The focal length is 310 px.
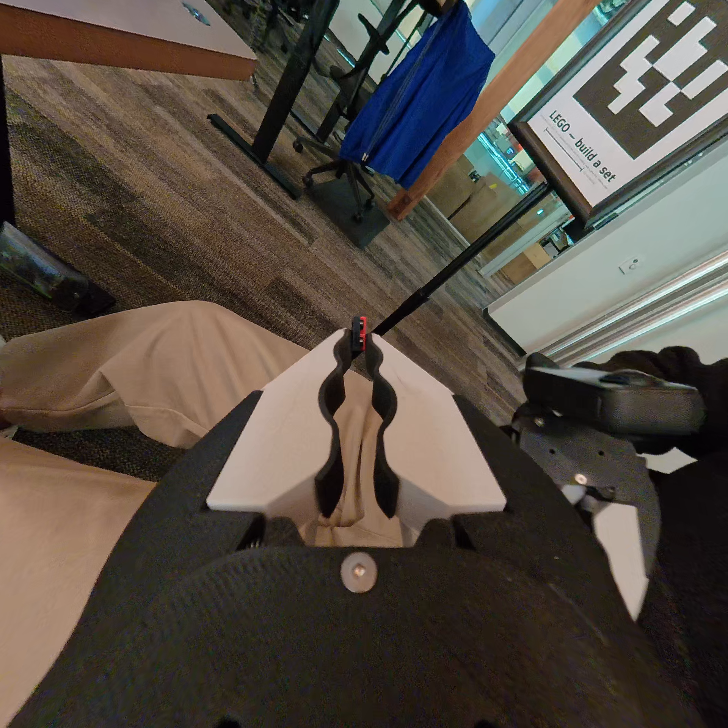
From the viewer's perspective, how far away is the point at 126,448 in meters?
0.691

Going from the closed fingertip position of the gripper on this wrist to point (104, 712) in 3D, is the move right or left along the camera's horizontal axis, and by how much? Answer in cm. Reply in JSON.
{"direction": "left", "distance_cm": 3.2}

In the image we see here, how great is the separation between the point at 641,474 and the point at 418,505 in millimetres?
222

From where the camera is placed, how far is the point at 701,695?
0.178 meters

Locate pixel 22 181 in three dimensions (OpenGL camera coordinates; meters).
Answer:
(-0.948, 0.507, -0.847)

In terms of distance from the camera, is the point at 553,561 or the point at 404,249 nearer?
the point at 553,561

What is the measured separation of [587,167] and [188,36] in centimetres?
57.8

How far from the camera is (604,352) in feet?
7.899

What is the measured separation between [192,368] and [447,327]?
2.086m

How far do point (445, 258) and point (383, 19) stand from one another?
1.759 meters

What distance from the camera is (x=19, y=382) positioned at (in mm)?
474

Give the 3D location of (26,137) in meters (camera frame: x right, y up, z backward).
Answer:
(-1.012, 0.681, -0.916)

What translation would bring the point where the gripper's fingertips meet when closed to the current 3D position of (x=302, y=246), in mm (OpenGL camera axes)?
(-317, 589, -1418)

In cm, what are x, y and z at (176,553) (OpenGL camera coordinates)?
(-3.4, -3.5, -5.6)

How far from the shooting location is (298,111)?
243.9 cm

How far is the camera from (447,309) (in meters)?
2.435

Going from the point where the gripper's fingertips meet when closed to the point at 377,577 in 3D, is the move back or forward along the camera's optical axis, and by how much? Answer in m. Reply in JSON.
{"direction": "back", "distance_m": 0.102}

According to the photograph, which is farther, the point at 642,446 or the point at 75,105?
the point at 75,105

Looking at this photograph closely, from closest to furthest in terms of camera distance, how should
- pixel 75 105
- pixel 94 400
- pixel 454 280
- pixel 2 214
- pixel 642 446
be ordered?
pixel 642 446 < pixel 94 400 < pixel 2 214 < pixel 75 105 < pixel 454 280

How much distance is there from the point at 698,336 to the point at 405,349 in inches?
78.47

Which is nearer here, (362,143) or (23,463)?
(23,463)

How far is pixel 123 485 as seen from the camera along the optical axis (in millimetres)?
249

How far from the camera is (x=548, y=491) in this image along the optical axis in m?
0.067

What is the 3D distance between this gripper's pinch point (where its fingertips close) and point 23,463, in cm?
29.2

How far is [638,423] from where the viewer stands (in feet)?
0.461

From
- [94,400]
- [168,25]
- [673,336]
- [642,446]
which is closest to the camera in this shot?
[642,446]

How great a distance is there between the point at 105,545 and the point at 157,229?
116.6 cm
